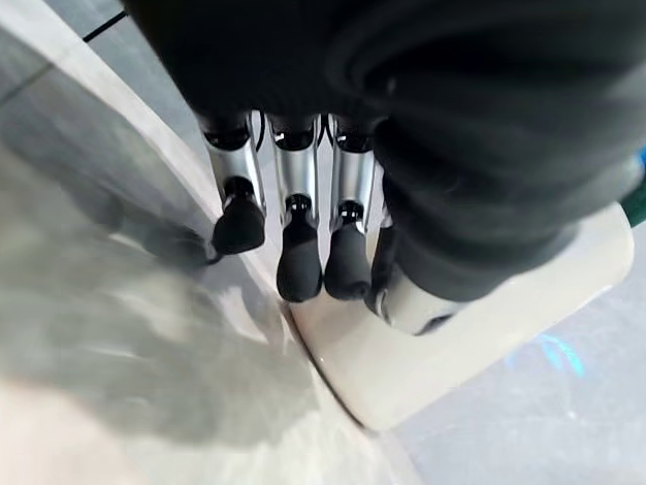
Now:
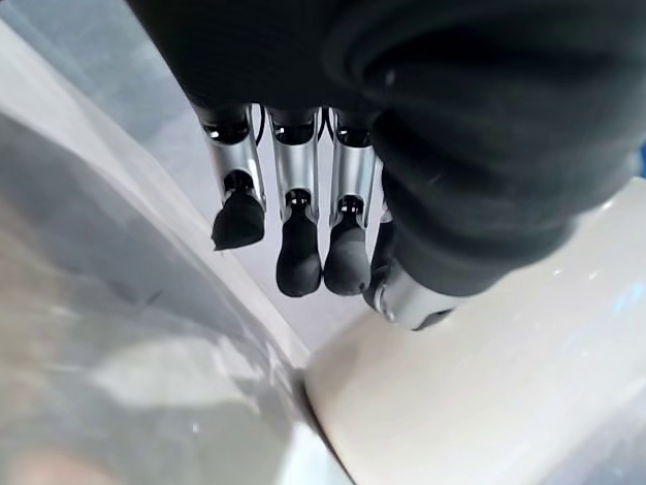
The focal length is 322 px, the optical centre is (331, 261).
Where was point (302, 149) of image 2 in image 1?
moved
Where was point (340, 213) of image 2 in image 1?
on the gripper
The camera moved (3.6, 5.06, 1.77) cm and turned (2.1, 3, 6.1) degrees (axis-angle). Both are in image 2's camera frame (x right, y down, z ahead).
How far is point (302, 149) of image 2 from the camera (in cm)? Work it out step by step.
In image 1: it moved, so can't triangulate
Estimated depth ≈ 13.9 cm
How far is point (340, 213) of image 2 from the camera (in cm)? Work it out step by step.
In image 1: it moves with the camera, so can't triangulate
Estimated depth ≈ 14.6 cm
